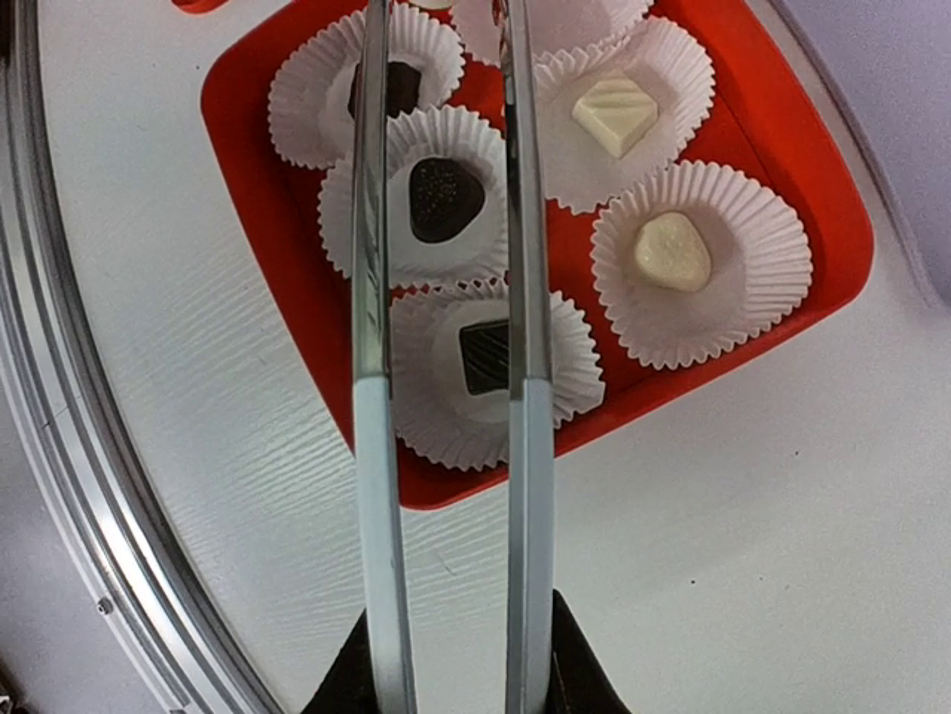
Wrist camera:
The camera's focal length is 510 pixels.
What's the actual width across the chocolate seen at (x=448, y=194)?
=> ~2.9 cm
The chocolate seen at (x=448, y=194) — depth?
=> ~18.3 cm
Guess how far the orange tray is from the lens.
=> ~15.5 cm
